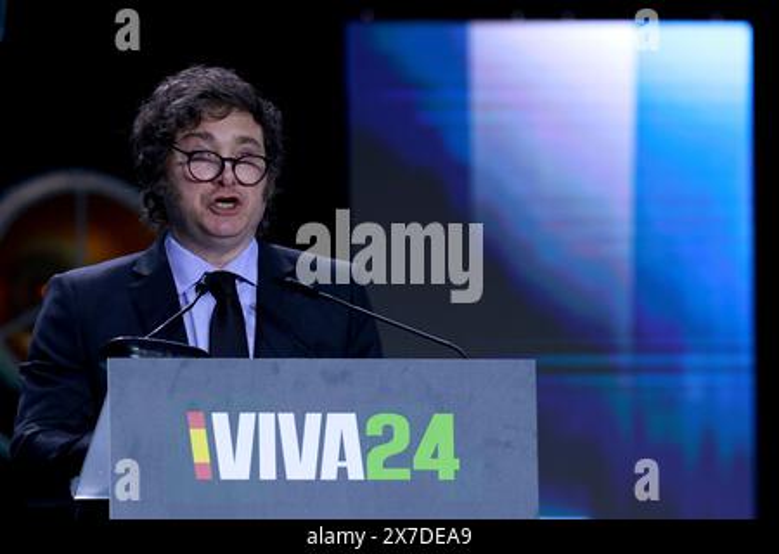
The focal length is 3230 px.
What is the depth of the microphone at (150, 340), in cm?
592.6
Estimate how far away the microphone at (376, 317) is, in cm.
639.6
